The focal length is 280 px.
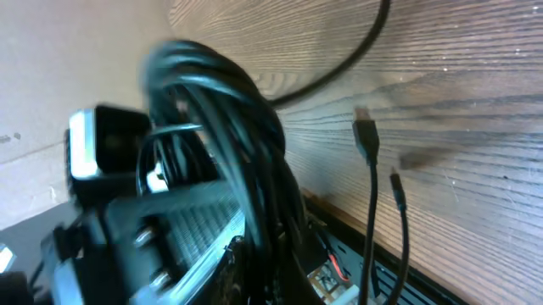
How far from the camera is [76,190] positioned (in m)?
0.15

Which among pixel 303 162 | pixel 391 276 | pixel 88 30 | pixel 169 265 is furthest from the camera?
pixel 88 30

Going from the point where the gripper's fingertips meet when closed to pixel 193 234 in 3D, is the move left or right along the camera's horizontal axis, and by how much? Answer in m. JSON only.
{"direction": "left", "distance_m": 0.034}

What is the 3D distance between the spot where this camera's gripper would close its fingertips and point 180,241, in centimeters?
5.0

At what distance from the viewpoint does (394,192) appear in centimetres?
25.2

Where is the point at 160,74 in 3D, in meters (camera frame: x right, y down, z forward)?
(-0.040, -0.028, 0.100)

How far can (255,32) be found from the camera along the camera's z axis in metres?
0.35

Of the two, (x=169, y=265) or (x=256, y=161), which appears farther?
(x=169, y=265)

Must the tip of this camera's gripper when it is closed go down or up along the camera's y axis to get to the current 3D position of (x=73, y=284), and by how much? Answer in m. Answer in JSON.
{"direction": "down", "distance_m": 0.023}

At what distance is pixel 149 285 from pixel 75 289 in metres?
0.03

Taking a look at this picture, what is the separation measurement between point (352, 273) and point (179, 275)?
28.6 centimetres

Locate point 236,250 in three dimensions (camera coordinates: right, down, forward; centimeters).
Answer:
(-1.0, 2.9, 8.1)

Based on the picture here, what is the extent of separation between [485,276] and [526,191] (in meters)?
0.09

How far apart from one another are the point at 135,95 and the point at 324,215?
608mm

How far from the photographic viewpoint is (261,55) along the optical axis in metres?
0.37

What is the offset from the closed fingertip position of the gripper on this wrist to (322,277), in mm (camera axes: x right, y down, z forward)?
(74, 140, 285)

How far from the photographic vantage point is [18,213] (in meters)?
0.66

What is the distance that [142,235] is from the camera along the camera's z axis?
125 mm

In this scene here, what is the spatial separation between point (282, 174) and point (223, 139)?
0.02 metres

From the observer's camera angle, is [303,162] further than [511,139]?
Yes

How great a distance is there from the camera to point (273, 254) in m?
0.08

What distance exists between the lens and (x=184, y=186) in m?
0.13

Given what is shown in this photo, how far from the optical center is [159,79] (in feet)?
0.33

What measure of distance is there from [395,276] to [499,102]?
0.685 ft

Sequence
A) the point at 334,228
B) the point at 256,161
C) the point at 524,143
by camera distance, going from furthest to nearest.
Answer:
1. the point at 334,228
2. the point at 524,143
3. the point at 256,161

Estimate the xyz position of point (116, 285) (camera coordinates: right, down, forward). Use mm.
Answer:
(-70, 62, 126)

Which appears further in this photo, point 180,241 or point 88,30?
point 88,30
